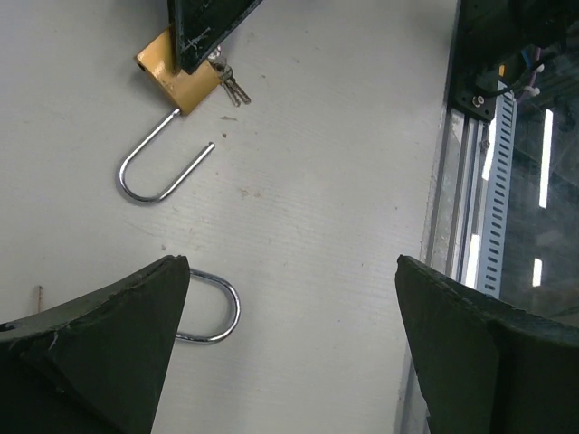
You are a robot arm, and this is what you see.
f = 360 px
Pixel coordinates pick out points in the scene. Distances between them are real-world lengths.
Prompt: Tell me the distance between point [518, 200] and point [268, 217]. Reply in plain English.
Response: The distance from point [518, 200] to point [268, 217] is 347 mm.

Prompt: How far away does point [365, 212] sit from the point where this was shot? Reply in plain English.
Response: From the viewpoint of this photo, point [365, 212] is 359 mm away.

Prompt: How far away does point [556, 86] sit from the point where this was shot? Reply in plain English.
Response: Along the camera's viewing axis, point [556, 86] is 517 mm out.

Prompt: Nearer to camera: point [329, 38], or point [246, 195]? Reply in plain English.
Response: Point [329, 38] and point [246, 195] differ in depth, and the closer of them is point [246, 195].

